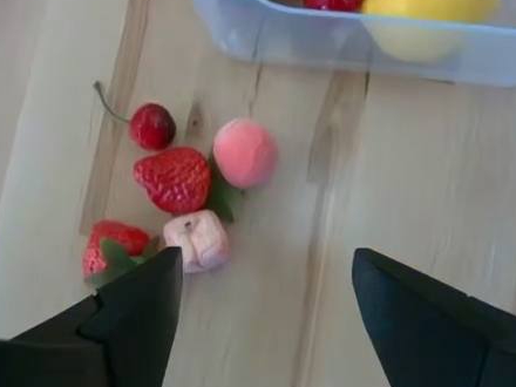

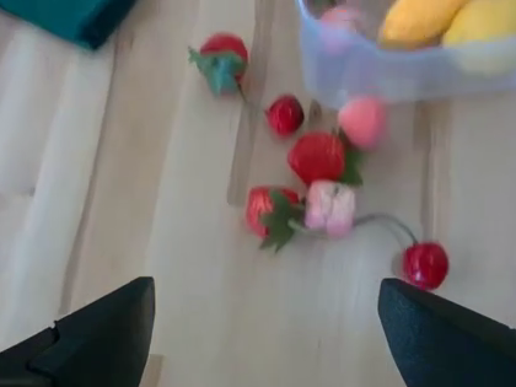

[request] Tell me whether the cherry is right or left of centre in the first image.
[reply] left
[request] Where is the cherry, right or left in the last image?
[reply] right
